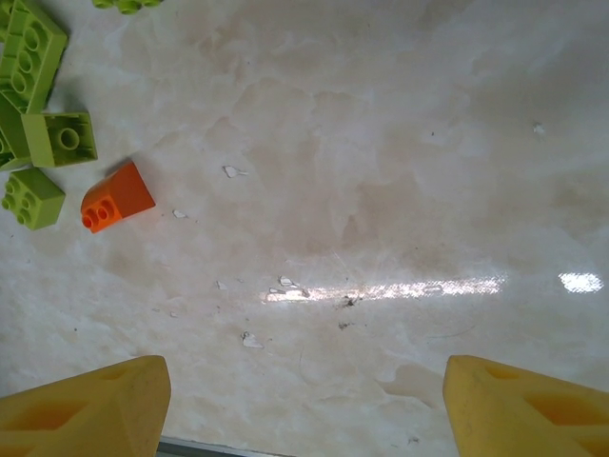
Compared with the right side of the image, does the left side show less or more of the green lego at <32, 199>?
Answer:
more
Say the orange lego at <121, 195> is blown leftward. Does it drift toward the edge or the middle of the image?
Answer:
the edge
